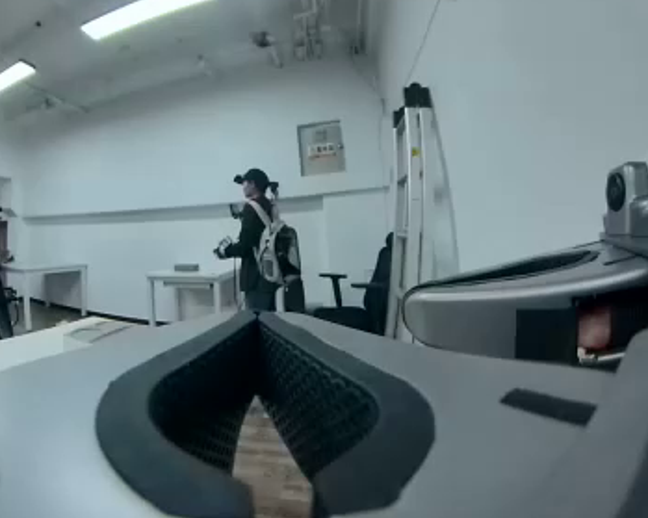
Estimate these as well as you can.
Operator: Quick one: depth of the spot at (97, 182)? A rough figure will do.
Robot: 2.9 meters.
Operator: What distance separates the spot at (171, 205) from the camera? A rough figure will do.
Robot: 2.9 meters.
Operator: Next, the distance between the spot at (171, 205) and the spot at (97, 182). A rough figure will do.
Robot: 1.3 meters.
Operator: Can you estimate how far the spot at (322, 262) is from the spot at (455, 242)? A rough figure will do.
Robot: 1.6 meters.
